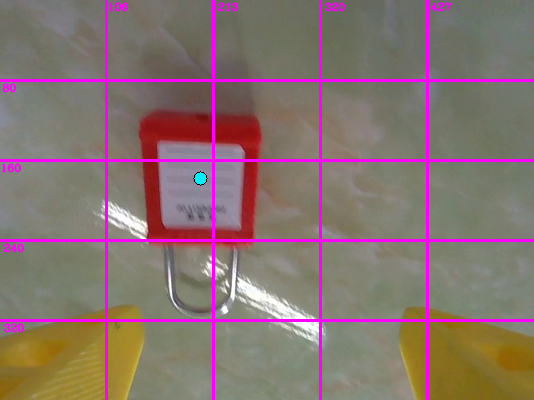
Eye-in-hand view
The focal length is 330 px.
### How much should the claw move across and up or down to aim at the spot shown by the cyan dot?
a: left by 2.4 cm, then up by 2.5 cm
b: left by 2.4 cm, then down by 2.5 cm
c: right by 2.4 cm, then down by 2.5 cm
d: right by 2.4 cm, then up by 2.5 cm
a

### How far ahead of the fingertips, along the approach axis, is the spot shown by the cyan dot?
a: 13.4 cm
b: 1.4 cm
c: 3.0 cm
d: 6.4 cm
c

